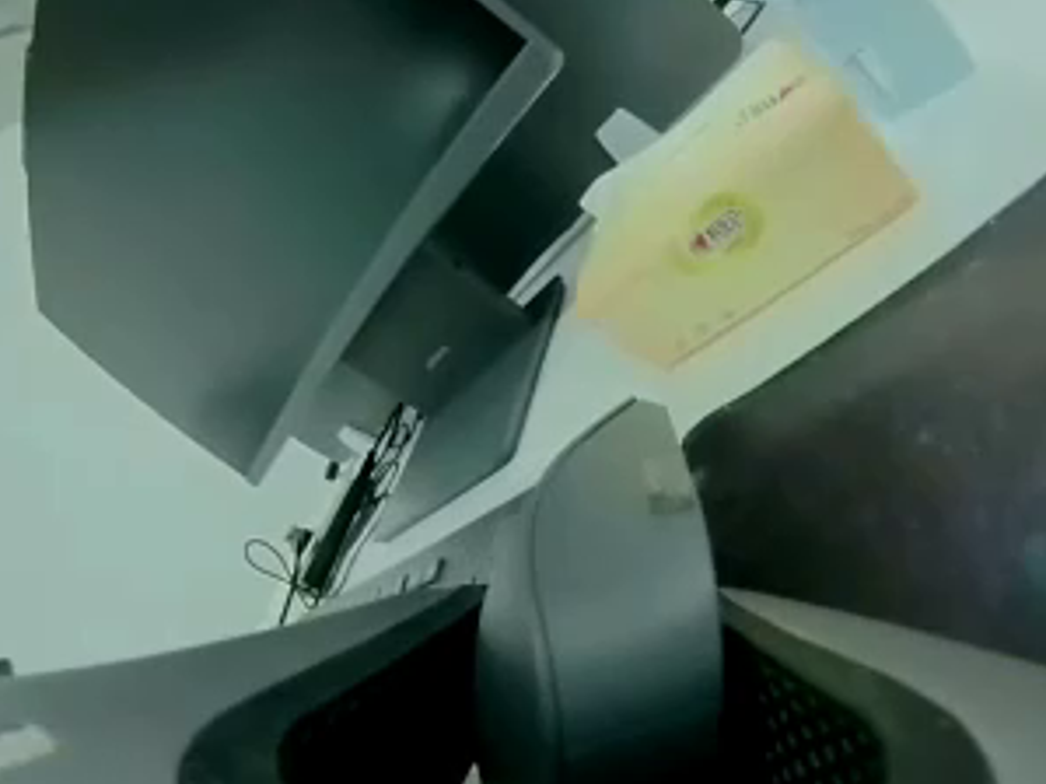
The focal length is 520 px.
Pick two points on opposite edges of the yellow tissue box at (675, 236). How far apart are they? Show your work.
Real size: about 12.1 cm
Opposite edges: (571, 309), (859, 110)
Size in the image = sqrt((859 - 571)^2 + (309 - 110)^2) = 350 px
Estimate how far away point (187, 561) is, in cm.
114.0
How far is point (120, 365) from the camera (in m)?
0.43
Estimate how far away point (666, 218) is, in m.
0.18
